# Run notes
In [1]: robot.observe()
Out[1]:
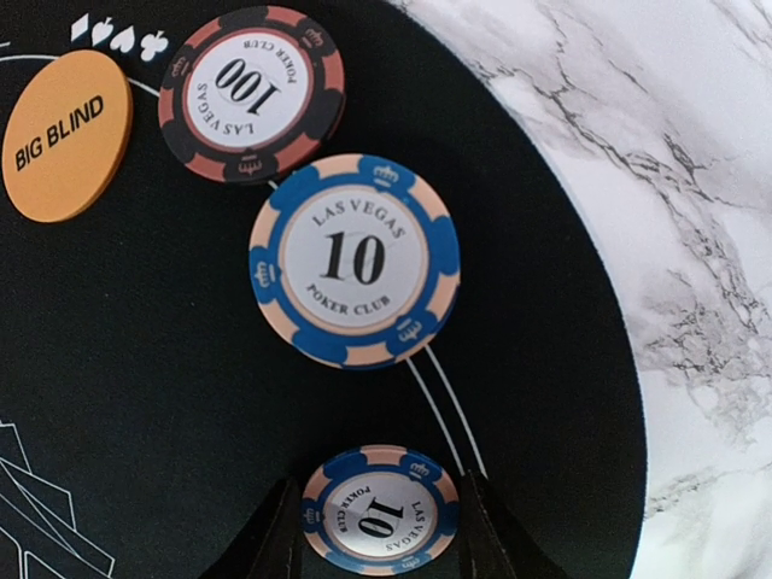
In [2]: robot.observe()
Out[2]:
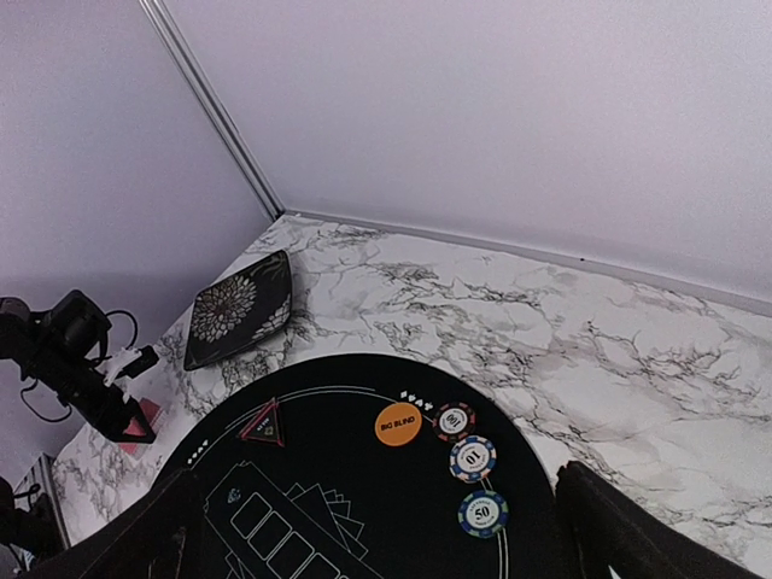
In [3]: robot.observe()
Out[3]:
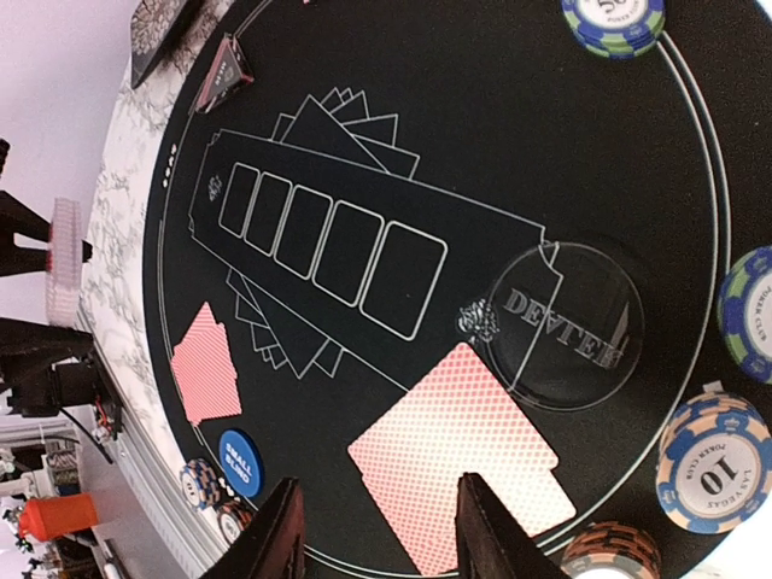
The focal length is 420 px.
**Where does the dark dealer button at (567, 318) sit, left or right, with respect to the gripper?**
Right

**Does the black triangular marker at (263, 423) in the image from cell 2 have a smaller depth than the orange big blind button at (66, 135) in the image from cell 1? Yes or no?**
No

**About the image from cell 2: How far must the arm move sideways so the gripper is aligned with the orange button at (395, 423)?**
2.0 centimeters right

